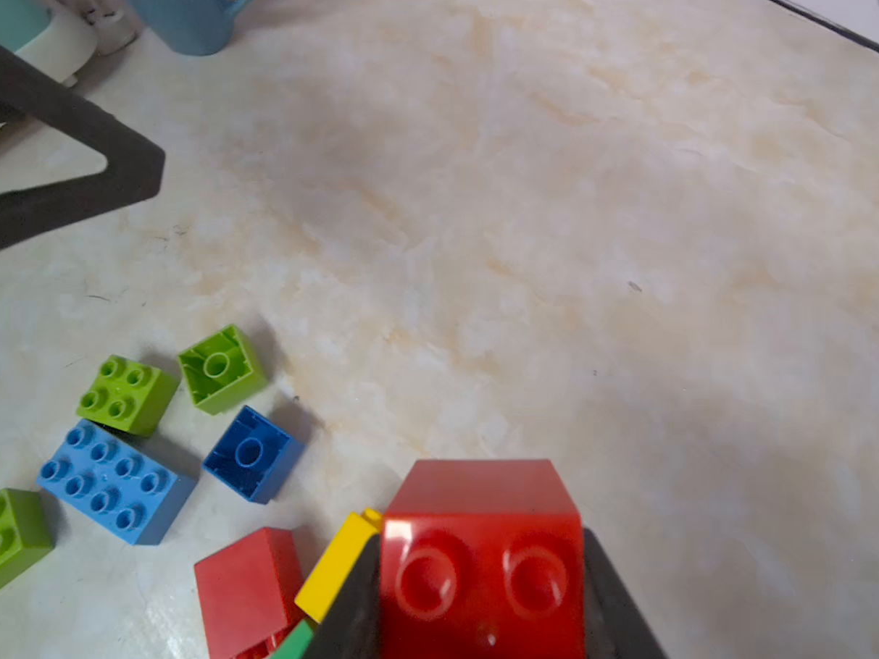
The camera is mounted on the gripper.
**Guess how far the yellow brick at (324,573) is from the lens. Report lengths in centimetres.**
Maybe 20.5 centimetres.

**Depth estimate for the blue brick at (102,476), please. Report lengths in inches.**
Close to 9.3 inches.

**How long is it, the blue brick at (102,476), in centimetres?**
around 6.6 centimetres

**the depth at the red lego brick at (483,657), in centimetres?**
Its depth is about 7.4 centimetres.

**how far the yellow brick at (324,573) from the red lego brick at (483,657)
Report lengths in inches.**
Around 6.3 inches, point to point.

